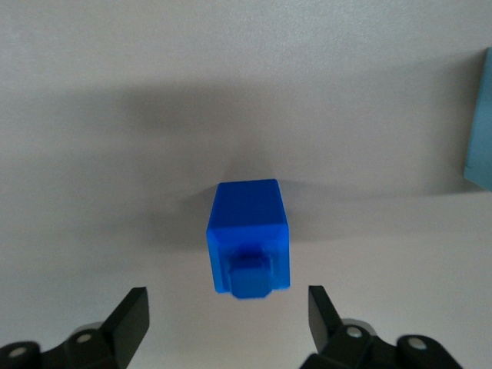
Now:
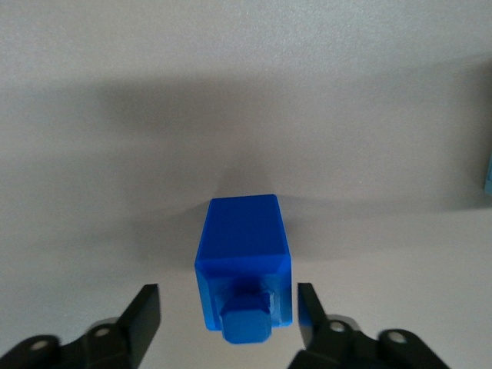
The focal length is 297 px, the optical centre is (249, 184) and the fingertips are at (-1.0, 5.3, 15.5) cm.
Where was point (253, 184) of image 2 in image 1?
[256, 170]
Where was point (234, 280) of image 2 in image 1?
[240, 246]
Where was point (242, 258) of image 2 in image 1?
[248, 227]
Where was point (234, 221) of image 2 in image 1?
[240, 200]
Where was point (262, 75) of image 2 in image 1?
[264, 73]
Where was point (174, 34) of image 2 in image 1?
[188, 37]
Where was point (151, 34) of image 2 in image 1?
[168, 37]
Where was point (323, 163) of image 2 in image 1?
[318, 151]
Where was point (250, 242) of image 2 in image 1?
[255, 215]
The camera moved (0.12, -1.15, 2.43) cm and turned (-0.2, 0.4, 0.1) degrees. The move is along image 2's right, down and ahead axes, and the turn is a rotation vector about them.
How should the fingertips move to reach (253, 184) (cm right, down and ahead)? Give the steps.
In image 1: (256, 170)
Lens distortion: small
Corrected for the turn = (256, 170) rotated by (0.2, -0.4, -0.1) degrees = (254, 169)
Parallax in y = 169 - 184 = -15 px
Pixels from centre = 169 - 184 = -15 px
Depth = (focal length · move down - pixels from centre · move ahead) / parallax = (297 · (-1.15) - (-15) · 2.43) / (-15) = (-341.55 - (-36.45)) / (-15) = -305.1 / (-15) = 20.3 cm
Right of the camera = (x - centre x) · depth / focal length = (253 - 249) · 20.3 / 297 = 0.3 cm
Down from the camera = (y - centre y) · depth / focal length = (184 - 184) · 20.3 / 297 = 0.0 cm
Offset = (right, down, depth) - fingertips = (0.3, 0.0, 20.3) - (-1.0, 5.3, 15.5) = (1.3, -5.3, 4.8) cm
If I closed now, would that point be between the fingertips? no
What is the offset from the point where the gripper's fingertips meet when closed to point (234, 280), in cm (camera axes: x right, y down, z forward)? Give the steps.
In image 1: (240, 246)
Lens distortion: small
Corrected for the turn = (240, 246) rotated by (0.2, -0.4, -0.1) degrees = (238, 245)
Parallax in y = 245 - 280 = -35 px
Pixels from centre = 245 - 184 = 61 px
Depth = (focal length · move down - pixels from centre · move ahead) / parallax = (297 · (-1.15) - 61 · 2.43) / (-35) = (-341.55 - 148.23) / (-35) = -489.78 / (-35) = 14.0 cm
Right of the camera = (x - centre x) · depth / focal length = (234 - 249) · 14.0 / 297 = -0.7 cm
Down from the camera = (y - centre y) · depth / focal length = (280 - 184) · 14.0 / 297 = 4.5 cm
Offset = (right, down, depth) - fingertips = (-0.7, 4.5, 14.0) - (-1.0, 5.3, 15.5) = (0.3, -0.8, -1.5) cm
If I closed now, would that point be between the fingertips? maybe
